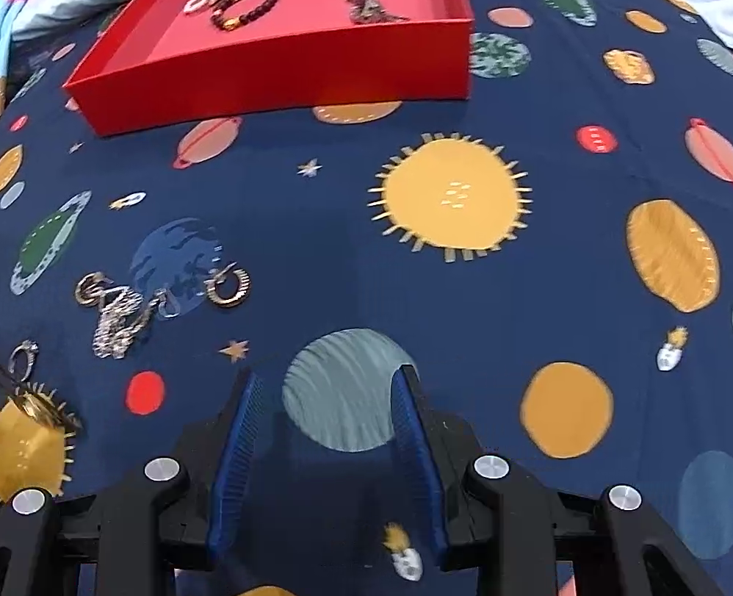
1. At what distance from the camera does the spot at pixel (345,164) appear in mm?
213 millimetres.
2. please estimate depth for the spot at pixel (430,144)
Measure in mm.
213 millimetres.
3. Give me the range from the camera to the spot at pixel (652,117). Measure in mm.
210 millimetres.
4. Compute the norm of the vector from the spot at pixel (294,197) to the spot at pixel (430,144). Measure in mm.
71 millimetres.
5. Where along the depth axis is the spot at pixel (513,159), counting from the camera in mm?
203 millimetres.
